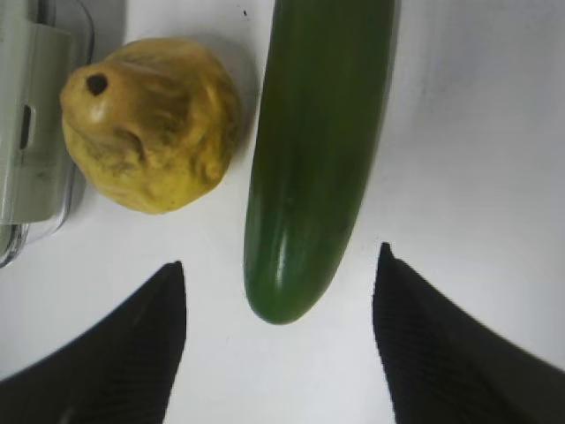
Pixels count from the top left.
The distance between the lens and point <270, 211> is 16 cm.
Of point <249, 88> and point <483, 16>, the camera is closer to point <483, 16>.
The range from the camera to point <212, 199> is 21 cm.
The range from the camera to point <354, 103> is 16 cm.
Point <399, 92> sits 18 cm from the camera.
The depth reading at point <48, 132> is 18 cm.
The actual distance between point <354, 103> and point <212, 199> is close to 9 cm.
